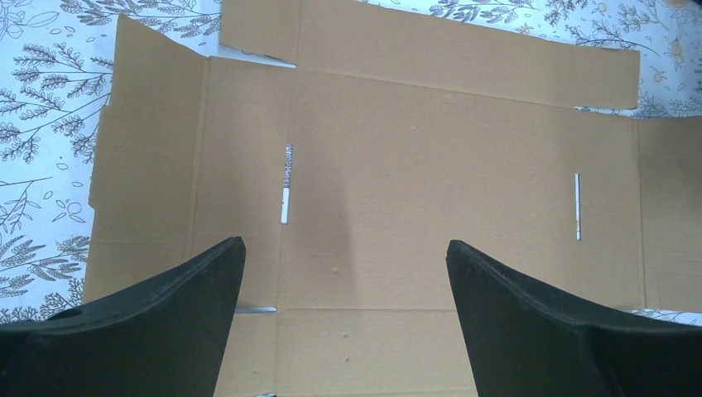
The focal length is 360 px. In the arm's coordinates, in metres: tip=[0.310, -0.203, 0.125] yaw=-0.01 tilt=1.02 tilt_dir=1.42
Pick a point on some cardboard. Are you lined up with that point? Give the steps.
Cardboard: pixel (444, 142)
Where the gripper would land if it went straight down: (314, 247)
Error right in the picture: about 0.106 m
Error up in the picture: about 0.087 m
Picture right, in the arm's axes = (cos(yaw), sin(yaw)) = (cos(-0.01), sin(-0.01)) = (1.000, -0.010)
Picture up, in the arm's axes = (-sin(yaw), cos(yaw)) = (0.010, 1.000)
Move = error right * picture right + error up * picture up = 0.106 * (1.000, -0.010) + 0.087 * (0.010, 1.000) = (0.107, 0.086) m
New position = tip + move = (0.310, -0.203) + (0.107, 0.086) = (0.417, -0.117) m
Length of the move = sqrt(0.107^2 + 0.086^2) = 0.137 m
Lined up (within 0.02 m)? 0.137 >= 0.02, so no
